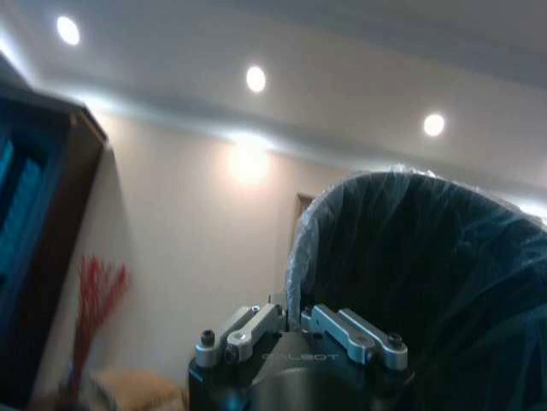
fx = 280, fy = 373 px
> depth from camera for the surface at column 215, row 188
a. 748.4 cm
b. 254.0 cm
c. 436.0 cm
b
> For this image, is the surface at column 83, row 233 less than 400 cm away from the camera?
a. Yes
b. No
a
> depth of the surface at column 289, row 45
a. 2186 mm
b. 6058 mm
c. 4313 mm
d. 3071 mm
a
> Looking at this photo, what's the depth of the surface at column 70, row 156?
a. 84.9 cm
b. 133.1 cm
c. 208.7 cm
c
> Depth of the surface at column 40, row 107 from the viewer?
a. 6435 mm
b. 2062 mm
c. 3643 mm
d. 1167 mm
b
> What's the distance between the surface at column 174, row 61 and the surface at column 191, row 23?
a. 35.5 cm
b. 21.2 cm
a
